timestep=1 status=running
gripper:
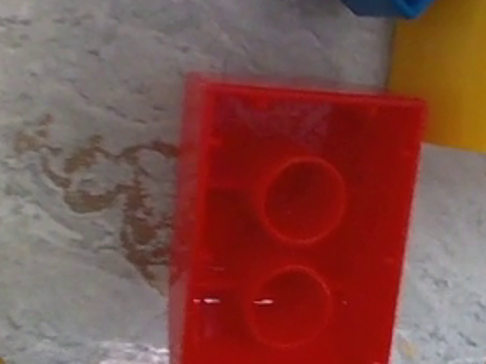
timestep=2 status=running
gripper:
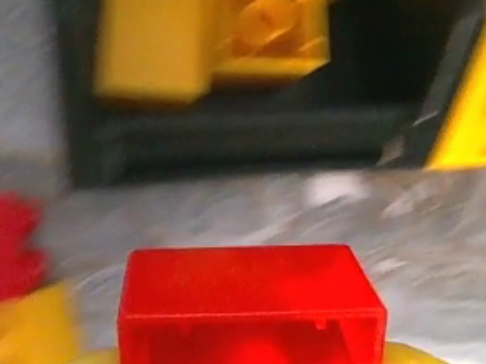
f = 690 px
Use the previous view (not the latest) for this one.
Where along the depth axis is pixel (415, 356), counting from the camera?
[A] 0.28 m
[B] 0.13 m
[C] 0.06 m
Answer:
[B] 0.13 m
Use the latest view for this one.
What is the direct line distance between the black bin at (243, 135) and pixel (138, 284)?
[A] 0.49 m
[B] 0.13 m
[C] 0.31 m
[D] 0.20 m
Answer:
[B] 0.13 m
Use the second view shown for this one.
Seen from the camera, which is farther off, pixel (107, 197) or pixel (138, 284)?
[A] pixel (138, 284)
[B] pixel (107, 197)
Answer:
[B] pixel (107, 197)
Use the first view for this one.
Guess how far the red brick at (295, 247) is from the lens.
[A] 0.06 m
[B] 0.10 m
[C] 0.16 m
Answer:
[B] 0.10 m
